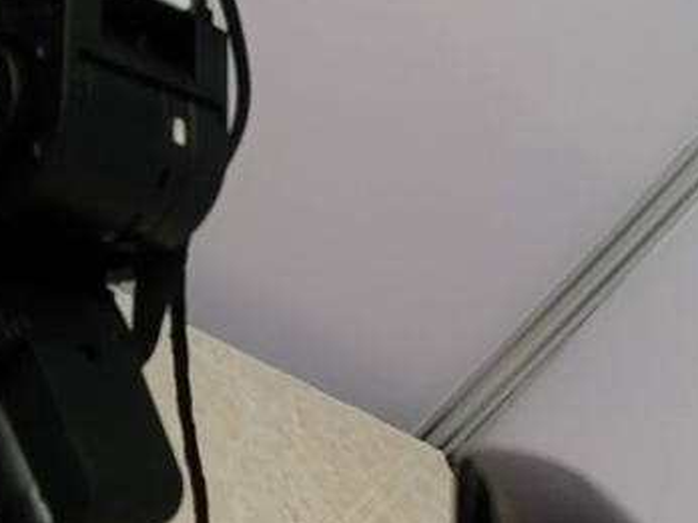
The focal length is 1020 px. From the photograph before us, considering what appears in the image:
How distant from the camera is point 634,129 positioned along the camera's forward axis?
0.933 m

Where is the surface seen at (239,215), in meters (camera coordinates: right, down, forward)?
(-0.093, -0.039, 0.867)

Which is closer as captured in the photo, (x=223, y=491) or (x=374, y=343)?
(x=223, y=491)

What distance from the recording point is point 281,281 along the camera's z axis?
0.917m

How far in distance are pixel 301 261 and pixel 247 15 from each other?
0.237m

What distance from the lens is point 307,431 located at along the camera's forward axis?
33.32 inches

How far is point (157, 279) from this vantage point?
308mm

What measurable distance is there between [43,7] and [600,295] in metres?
0.822

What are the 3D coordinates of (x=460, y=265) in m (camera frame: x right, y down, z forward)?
(0.105, 0.004, 0.963)

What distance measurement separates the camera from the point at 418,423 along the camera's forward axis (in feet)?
3.487

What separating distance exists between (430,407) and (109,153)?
83.2 cm

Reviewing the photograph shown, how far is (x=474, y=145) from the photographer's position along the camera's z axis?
0.893 m

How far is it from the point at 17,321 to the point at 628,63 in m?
0.743

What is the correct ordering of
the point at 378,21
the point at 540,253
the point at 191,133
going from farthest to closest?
1. the point at 540,253
2. the point at 378,21
3. the point at 191,133

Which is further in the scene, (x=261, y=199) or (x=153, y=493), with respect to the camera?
(x=261, y=199)

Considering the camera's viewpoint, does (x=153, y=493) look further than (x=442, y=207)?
No

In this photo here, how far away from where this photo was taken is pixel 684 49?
0.899 m

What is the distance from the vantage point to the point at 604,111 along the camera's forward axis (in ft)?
2.994

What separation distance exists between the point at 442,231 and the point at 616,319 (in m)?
0.196

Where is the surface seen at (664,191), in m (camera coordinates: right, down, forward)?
(0.304, -0.068, 0.965)

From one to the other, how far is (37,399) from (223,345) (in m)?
0.613

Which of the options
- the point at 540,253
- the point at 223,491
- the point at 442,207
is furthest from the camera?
the point at 540,253

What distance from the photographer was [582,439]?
3.075ft
